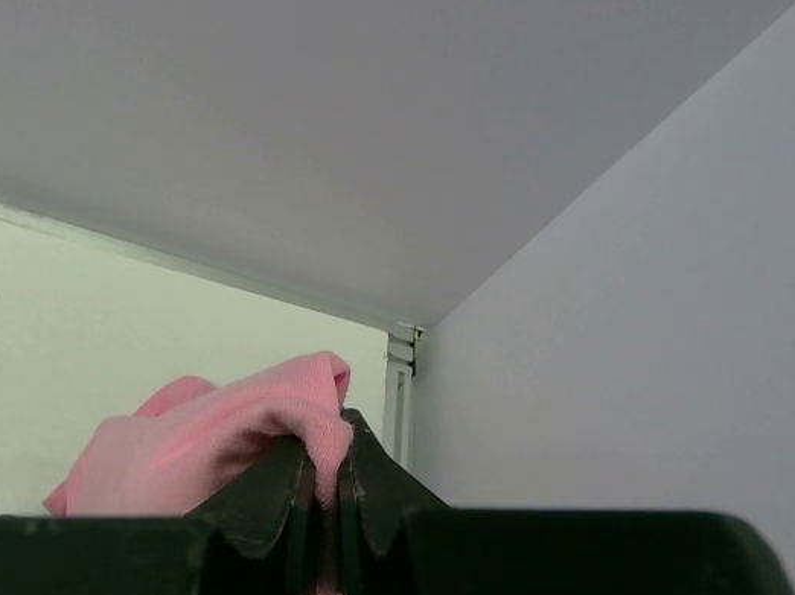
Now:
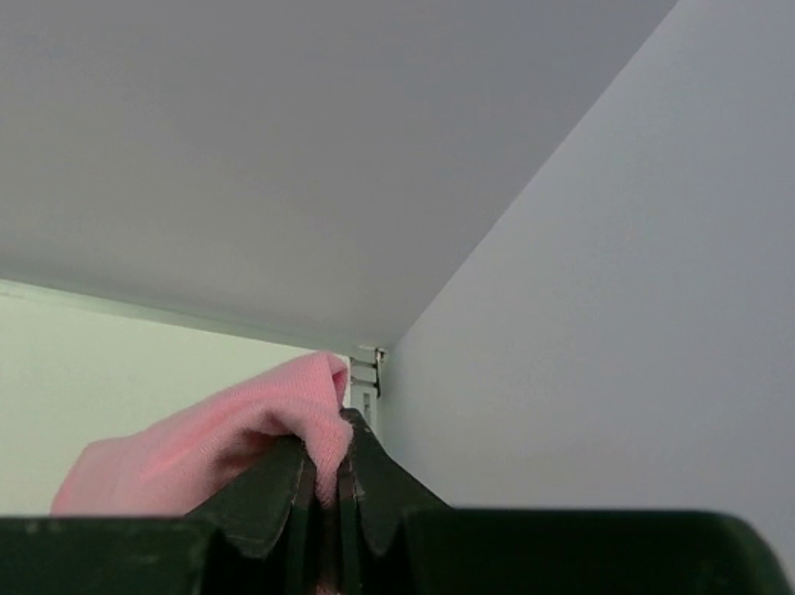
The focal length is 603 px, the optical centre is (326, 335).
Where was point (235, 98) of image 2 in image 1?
[310, 52]
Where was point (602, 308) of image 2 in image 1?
[673, 315]
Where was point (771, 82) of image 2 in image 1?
out of view
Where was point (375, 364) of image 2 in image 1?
[412, 342]
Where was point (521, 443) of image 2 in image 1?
[565, 443]
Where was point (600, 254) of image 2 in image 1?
[677, 259]
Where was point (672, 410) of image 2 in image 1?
[742, 431]
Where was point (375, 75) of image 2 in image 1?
[462, 42]
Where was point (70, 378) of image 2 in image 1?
[107, 325]
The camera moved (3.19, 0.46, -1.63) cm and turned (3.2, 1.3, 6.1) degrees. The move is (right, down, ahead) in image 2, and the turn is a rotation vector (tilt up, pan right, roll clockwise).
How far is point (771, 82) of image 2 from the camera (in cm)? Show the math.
In image 1: out of view, so can't triangulate
Estimated depth ≈ 37.5 cm
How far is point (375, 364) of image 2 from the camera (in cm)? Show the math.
In image 1: (412, 342)
Lens distortion: small
With the camera's turn undone = (412, 342) rotated by (-3.2, -1.3, -6.1) degrees = (400, 367)
Shift in x = 400 - 375 = 25 px
Pixels from centre = 400 - 326 = 74 px
Depth = (focal length × move right - pixels from centre × move ahead) / shift = (603 × 3.19 - 74 × (-1.63)) / 25 = (1923.57 - (-120.62)) / 25 = 2044.19 / 25 = 81.8 cm
